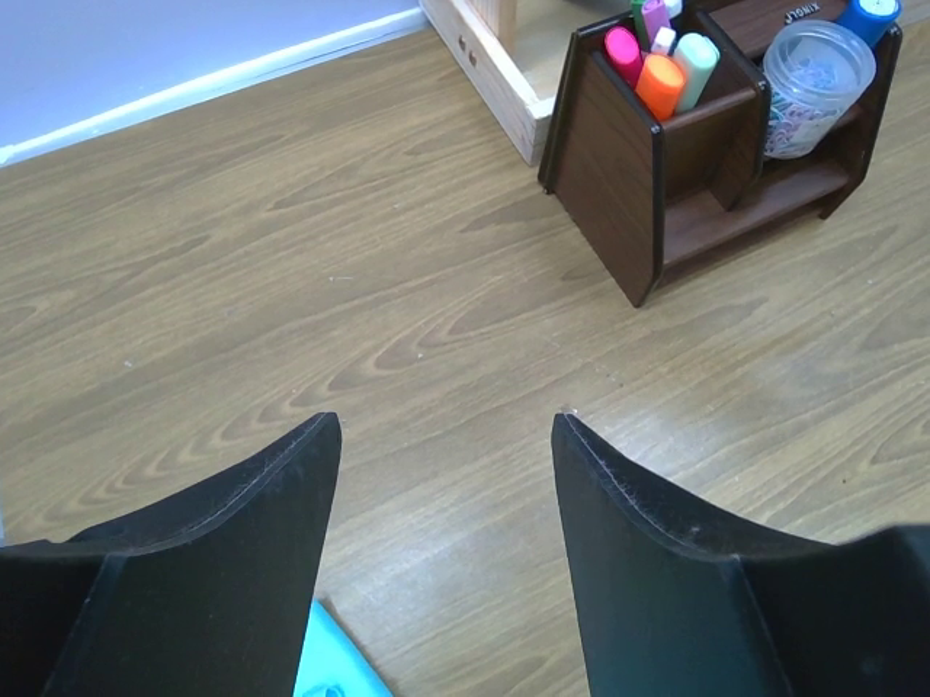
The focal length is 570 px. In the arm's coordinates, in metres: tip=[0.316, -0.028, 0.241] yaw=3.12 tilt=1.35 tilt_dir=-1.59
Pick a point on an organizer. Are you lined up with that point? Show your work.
Organizer: pixel (660, 195)
Going straight down, the gripper lands at: (465, 552)
Error right in the image: about 0.119 m
Error up in the image: about 0.188 m
Image right, in the arm's axes = (cos(yaw), sin(yaw)) = (cos(3.12), sin(3.12)) = (-1.000, 0.022)
Image up, in the arm's axes = (-sin(yaw), cos(yaw)) = (-0.022, -1.000)
Move = error right * image right + error up * image up = 0.119 * (-1.000, 0.022) + 0.188 * (-0.022, -1.000) = (-0.123, -0.185) m
Goal = tip + move = (0.316, -0.028) + (-0.123, -0.185) = (0.193, -0.213) m
Length of the move = sqrt((-0.123)^2 + (-0.185)^2) = 0.222 m
Lined up (within 0.02 m)? 0.222 >= 0.02, so no
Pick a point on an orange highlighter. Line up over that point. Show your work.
Orange highlighter: pixel (660, 86)
Going straight down, the gripper lands at: (465, 552)
Error right in the image: about 0.110 m
Error up in the image: about 0.218 m
Image right, in the arm's axes = (cos(yaw), sin(yaw)) = (cos(3.12), sin(3.12)) = (-1.000, 0.022)
Image up, in the arm's axes = (-sin(yaw), cos(yaw)) = (-0.022, -1.000)
Move = error right * image right + error up * image up = 0.110 * (-1.000, 0.022) + 0.218 * (-0.022, -1.000) = (-0.115, -0.216) m
Goal = tip + move = (0.316, -0.028) + (-0.115, -0.216) = (0.201, -0.244) m
Length of the move = sqrt((-0.115)^2 + (-0.216)^2) = 0.245 m
Lined up before moving (within 0.02 m)? 0.245 >= 0.02, so no
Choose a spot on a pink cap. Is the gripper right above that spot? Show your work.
Pink cap: pixel (621, 47)
Going straight down, the gripper lands at: (465, 552)
Error right in the image: about 0.094 m
Error up in the image: about 0.253 m
Image right, in the arm's axes = (cos(yaw), sin(yaw)) = (cos(3.12), sin(3.12)) = (-1.000, 0.022)
Image up, in the arm's axes = (-sin(yaw), cos(yaw)) = (-0.022, -1.000)
Move = error right * image right + error up * image up = 0.094 * (-1.000, 0.022) + 0.253 * (-0.022, -1.000) = (-0.100, -0.251) m
Goal = tip + move = (0.316, -0.028) + (-0.100, -0.251) = (0.216, -0.279) m
Length of the move = sqrt((-0.100)^2 + (-0.251)^2) = 0.270 m
Lined up (within 0.02 m)? 0.270 >= 0.02, so no
